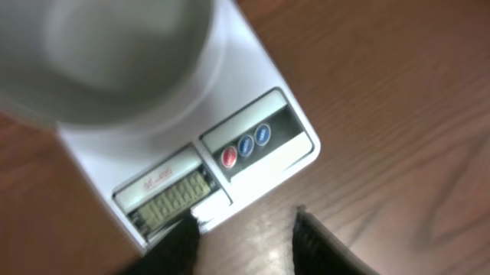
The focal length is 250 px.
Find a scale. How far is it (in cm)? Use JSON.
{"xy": [197, 157], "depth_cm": 17.5}
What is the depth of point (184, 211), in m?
0.18
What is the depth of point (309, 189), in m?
0.20
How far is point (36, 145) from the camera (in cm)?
18.9
